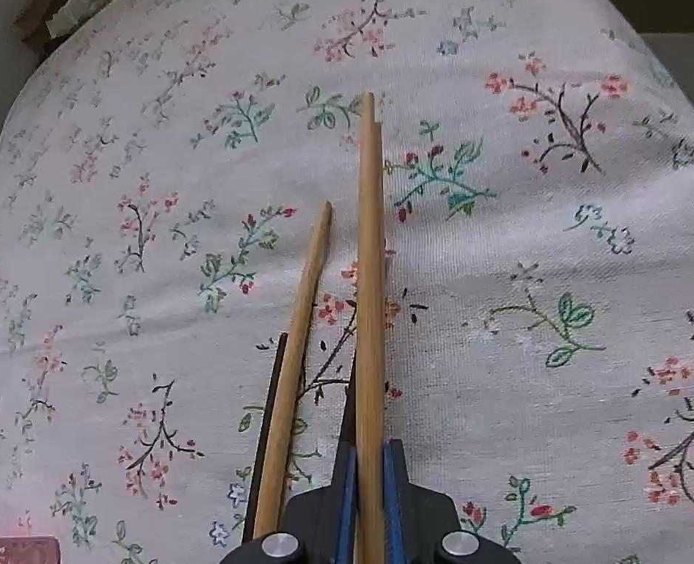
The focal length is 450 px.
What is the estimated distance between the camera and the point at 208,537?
0.14m

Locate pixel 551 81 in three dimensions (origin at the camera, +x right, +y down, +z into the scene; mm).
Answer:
(74, -78, 146)

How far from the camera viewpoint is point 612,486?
97 mm

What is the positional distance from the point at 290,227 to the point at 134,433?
0.11 meters

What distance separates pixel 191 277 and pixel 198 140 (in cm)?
7.8

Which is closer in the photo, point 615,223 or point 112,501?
point 615,223

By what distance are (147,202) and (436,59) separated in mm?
158

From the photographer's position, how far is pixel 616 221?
12.1 cm

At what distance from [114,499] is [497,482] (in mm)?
168

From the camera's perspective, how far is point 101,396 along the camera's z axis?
0.19 metres

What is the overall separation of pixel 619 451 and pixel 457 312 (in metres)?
0.06

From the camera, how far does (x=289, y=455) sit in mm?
143

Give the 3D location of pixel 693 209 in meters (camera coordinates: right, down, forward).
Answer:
(0.108, -0.028, 0.111)

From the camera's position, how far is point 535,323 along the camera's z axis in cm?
12.3

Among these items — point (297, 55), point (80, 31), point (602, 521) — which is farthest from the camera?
point (80, 31)

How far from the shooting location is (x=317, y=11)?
21.6 centimetres

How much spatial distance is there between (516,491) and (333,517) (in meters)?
0.06

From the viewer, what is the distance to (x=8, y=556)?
151 mm

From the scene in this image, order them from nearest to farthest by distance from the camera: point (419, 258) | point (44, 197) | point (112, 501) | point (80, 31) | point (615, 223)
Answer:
point (615, 223) → point (419, 258) → point (112, 501) → point (44, 197) → point (80, 31)

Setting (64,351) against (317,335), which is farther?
(64,351)

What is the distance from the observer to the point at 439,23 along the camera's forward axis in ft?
0.58

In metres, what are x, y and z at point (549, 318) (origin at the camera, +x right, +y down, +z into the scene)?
(0.058, 0.009, 0.121)

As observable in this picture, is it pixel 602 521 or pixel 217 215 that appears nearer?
pixel 602 521
